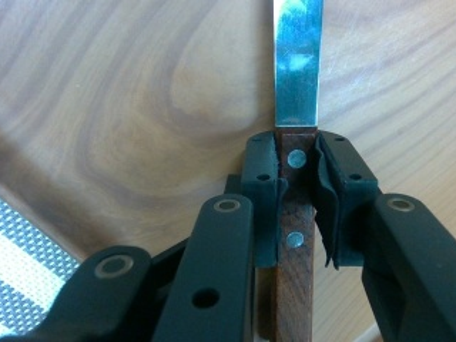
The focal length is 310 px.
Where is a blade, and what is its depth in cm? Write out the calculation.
Position in the image: (299, 110)
Endpoints: (275, 63), (318, 63)
Size in the image = 318 - 275 = 43 px
Actual size: about 1.3 cm
Depth = focal length * actual size / size in the image = 310 * 1.3 / 43 = 9.4 cm
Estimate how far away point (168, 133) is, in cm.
9.8
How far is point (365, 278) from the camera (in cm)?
8.2
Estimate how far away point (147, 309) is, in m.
0.058
